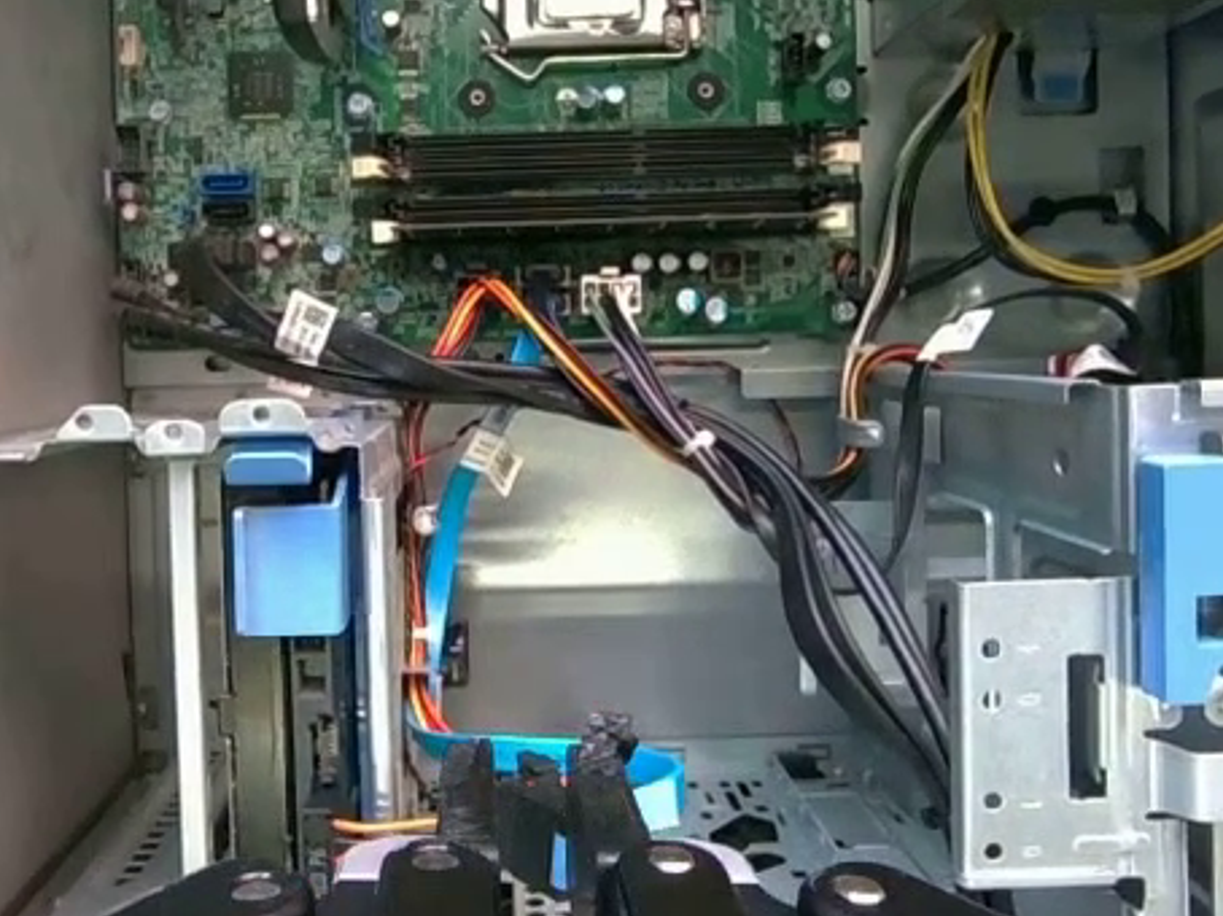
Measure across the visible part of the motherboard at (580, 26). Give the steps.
Actual span ≈ 24.3 cm
Endpoints: (117, 26), (852, 26)
Span in the image = 852 − 117 = 735 px
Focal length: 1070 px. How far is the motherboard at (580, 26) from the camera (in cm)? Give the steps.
Depth = focal length × actual span ÷ span in the image = 1070 × 24.3 ÷ 735 = 35.4 cm
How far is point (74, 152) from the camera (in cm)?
31.8
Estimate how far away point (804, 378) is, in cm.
35.7
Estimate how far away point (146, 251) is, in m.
0.353
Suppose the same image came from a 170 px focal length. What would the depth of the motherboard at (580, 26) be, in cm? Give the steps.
Depth = focal length × actual span ÷ span in the image = 170 × 24.3 ÷ 735 = 5.6 cm
